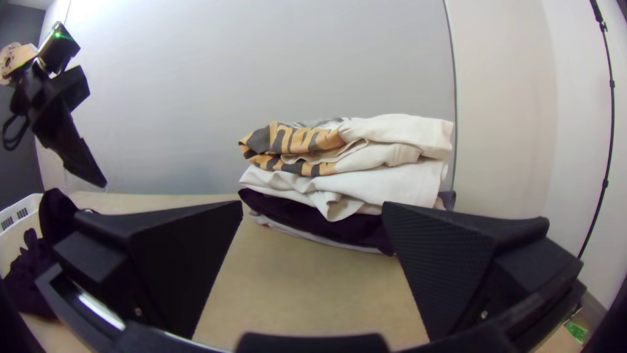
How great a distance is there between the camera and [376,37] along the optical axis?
2.021 ft

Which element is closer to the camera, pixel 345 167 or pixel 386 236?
pixel 386 236

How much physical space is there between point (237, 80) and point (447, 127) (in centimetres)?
57.2

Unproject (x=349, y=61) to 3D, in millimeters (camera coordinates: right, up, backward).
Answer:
(106, 263, -628)

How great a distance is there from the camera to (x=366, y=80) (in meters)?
0.64

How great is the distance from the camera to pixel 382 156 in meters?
0.26

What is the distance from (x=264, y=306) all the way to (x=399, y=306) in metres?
0.15

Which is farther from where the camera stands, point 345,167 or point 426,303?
point 345,167

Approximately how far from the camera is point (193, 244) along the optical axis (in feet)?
0.21

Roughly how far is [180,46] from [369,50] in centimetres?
60.8

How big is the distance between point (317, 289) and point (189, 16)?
0.81m

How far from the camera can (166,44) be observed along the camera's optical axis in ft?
1.88

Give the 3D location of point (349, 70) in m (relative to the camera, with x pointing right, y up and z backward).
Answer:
(0.104, 0.235, -0.634)

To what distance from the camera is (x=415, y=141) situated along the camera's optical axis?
0.815 feet

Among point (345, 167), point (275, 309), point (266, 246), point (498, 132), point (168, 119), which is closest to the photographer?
point (275, 309)

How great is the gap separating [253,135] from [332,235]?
207 millimetres

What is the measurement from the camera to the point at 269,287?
0.785 ft

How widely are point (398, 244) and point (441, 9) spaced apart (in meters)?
0.87

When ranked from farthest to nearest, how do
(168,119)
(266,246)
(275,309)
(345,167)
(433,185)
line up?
(168,119) > (266,246) > (345,167) > (433,185) > (275,309)

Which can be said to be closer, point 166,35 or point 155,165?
point 166,35

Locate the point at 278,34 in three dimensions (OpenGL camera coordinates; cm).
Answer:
(-10.6, 34.3, -59.9)

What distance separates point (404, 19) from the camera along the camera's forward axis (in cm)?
60.7

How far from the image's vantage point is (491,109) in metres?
0.52
